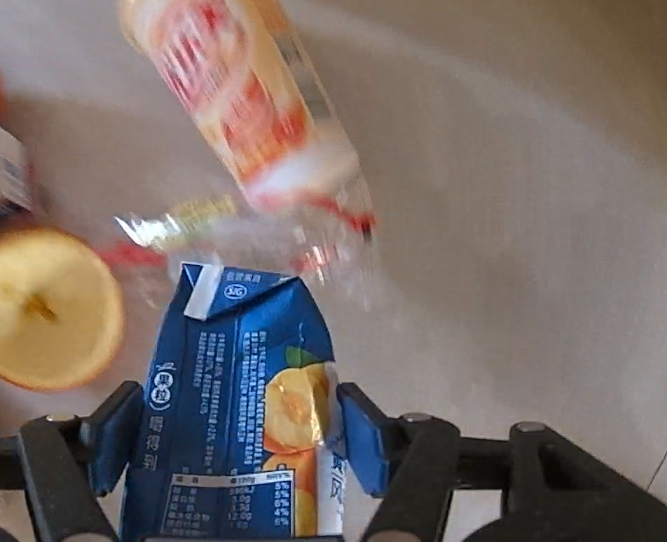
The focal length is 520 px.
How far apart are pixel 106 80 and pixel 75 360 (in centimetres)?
17.8

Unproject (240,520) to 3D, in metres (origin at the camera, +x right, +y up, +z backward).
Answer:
(-0.020, -0.058, -0.109)

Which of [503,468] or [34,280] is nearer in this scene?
[503,468]

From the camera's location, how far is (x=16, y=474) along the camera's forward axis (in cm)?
7.8

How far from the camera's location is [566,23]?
0.342 meters

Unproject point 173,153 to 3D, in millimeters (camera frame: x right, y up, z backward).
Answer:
(-94, 70, -292)

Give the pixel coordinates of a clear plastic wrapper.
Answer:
(246, 233)

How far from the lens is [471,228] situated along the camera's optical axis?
0.966 feet

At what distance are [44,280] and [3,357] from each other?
49mm

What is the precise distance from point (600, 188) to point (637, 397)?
0.137 metres

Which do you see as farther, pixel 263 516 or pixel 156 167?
pixel 156 167

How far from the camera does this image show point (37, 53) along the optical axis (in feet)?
0.929

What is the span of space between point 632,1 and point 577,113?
16.6 centimetres

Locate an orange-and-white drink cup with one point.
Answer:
(239, 93)

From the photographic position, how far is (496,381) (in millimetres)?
275

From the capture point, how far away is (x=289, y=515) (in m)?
0.111

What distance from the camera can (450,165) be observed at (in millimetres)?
303

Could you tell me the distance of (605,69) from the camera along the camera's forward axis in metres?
0.336

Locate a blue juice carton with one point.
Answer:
[239,372]

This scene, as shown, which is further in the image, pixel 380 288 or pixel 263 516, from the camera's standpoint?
pixel 380 288
